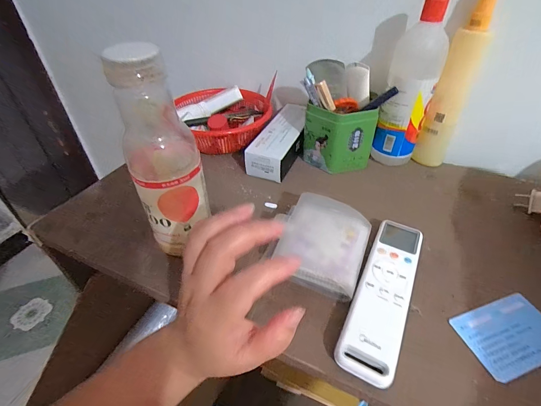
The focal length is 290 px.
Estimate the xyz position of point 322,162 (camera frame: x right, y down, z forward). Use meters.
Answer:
(0.076, -0.060, 0.424)

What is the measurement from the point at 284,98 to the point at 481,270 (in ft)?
1.30

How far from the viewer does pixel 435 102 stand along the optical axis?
0.39 metres

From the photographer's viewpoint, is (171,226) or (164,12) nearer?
(171,226)

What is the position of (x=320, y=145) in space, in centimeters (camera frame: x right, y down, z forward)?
(7.1, -8.2, 41.1)

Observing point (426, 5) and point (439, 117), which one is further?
point (439, 117)

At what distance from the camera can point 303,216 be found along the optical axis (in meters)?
0.32

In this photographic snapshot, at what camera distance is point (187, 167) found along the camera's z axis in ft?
0.81

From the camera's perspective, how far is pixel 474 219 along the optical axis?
0.35m

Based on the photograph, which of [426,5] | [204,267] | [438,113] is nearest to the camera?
[204,267]

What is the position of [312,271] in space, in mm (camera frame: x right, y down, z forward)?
(40, 65, 277)

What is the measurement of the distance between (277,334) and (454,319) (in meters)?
0.18

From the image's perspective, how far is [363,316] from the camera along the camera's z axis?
25.0 centimetres

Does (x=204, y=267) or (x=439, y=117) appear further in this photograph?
(x=439, y=117)

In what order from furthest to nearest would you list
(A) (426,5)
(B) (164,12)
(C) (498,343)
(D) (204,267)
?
1. (B) (164,12)
2. (A) (426,5)
3. (C) (498,343)
4. (D) (204,267)

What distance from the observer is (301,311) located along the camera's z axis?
7.78 inches

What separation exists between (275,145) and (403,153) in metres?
0.19

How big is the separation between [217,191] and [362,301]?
0.22 m

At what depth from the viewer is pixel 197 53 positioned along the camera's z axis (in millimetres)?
558

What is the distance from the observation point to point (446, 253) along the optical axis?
12.46 inches

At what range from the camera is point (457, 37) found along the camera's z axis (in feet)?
1.15

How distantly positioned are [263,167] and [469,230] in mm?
263

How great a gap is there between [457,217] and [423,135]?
0.436 ft
